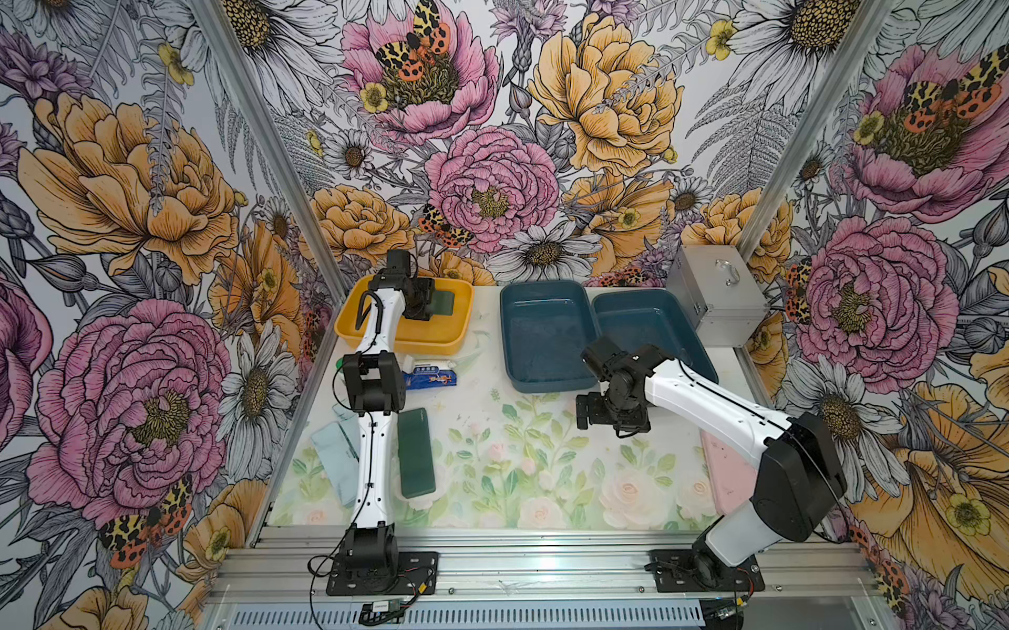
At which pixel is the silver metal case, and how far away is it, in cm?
(712, 284), 104.7 cm
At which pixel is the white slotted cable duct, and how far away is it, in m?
(418, 616), 0.718 m
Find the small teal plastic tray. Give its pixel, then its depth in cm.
(529, 308), 117.6 cm
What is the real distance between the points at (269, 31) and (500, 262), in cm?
71.7
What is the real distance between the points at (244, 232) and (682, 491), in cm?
107.4
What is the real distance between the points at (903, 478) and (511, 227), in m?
0.966
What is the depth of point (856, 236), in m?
0.784
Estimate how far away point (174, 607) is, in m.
0.658
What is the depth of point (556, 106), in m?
0.869
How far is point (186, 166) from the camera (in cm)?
68.6
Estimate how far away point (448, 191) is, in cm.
102.6
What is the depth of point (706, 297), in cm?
101.0
